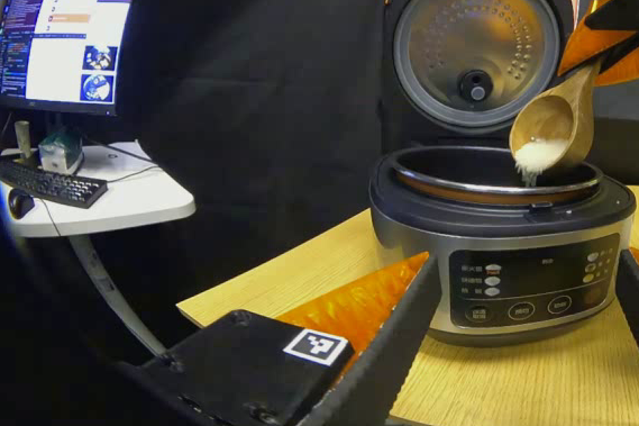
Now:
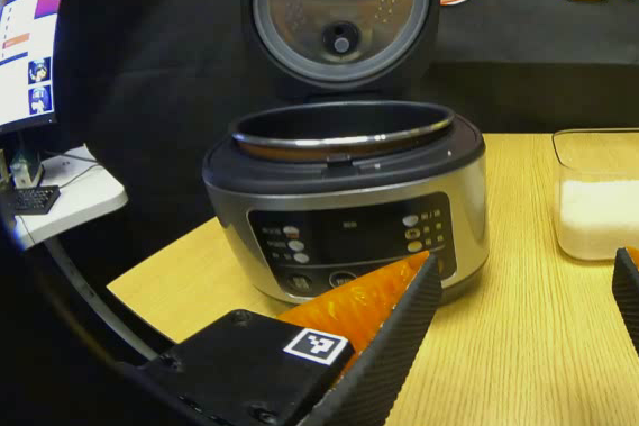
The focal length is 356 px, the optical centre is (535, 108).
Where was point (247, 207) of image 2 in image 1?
[447, 249]
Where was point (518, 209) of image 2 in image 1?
hidden
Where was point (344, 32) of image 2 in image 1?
[480, 80]
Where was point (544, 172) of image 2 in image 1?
hidden
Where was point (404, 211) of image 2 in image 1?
[589, 250]
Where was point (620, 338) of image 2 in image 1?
out of view
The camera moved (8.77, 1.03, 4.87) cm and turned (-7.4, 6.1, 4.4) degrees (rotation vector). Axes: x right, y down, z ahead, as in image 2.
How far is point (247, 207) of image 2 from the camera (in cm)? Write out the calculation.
Same point in image 1: (447, 249)
Lens distortion: too large to triangulate
Depth: about 13.4 cm
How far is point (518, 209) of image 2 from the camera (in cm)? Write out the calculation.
Same point in image 1: hidden, so can't triangulate
Depth: about 41.0 cm
